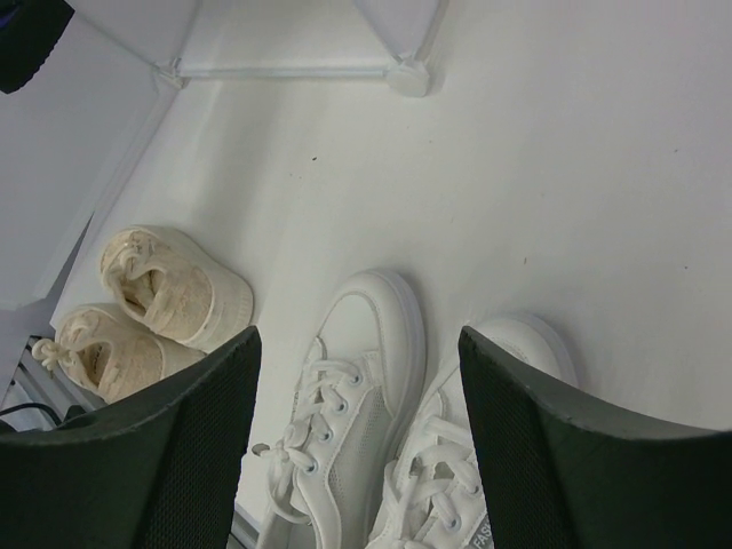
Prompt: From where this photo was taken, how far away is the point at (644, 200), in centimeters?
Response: Looks like 26.8 centimeters.

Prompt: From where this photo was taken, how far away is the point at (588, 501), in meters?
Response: The point at (588, 501) sits about 0.063 meters away.

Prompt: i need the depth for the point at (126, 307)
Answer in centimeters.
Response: 41.3 centimeters from the camera.

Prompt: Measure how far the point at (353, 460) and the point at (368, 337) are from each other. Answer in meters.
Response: Best guess: 0.076 meters.

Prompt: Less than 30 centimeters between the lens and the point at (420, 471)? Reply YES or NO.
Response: YES

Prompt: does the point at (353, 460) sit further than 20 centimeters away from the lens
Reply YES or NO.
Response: YES

